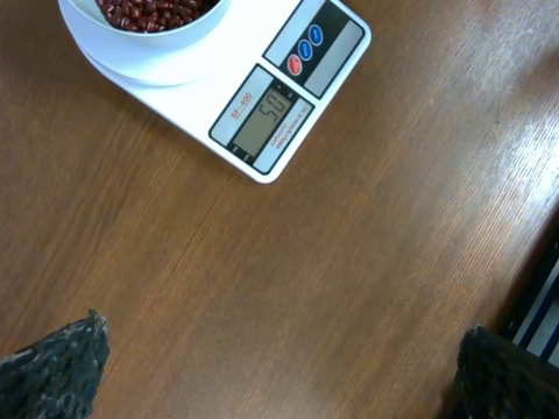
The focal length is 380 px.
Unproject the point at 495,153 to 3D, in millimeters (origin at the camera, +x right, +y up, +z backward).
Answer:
(183, 48, -314)

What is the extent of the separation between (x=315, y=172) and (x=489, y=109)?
159 mm

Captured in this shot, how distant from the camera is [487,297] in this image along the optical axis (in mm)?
312

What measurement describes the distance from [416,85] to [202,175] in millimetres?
193

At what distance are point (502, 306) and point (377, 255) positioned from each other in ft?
0.381

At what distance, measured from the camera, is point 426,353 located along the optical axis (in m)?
0.310

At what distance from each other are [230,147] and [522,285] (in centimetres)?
26.9

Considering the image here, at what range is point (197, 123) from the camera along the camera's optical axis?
28.6 centimetres

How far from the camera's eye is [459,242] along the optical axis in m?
0.312

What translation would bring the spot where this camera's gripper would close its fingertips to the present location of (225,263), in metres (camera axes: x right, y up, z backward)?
(-0.045, -0.010, -0.212)

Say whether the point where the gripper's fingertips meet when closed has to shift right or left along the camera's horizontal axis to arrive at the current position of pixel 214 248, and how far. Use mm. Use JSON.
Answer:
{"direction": "left", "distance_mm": 54}

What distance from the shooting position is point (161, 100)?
0.932 feet

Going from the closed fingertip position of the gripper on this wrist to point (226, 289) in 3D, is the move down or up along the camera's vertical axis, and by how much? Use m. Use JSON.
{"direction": "down", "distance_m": 0.031}

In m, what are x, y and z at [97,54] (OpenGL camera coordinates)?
(-0.128, 0.110, -0.268)

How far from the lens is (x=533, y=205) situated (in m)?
0.314

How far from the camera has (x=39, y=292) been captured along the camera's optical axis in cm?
30.4

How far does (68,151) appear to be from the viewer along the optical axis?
0.307 meters

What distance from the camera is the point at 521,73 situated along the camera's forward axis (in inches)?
12.43

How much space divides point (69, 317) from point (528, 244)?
0.383m

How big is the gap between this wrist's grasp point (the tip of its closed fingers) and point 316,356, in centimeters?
23.1

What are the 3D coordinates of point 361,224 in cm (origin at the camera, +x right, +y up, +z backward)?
(6.8, -1.2, -31.0)

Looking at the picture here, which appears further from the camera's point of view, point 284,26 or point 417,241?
point 417,241

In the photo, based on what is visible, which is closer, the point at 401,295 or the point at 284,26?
the point at 284,26

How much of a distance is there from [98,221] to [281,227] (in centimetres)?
14.7
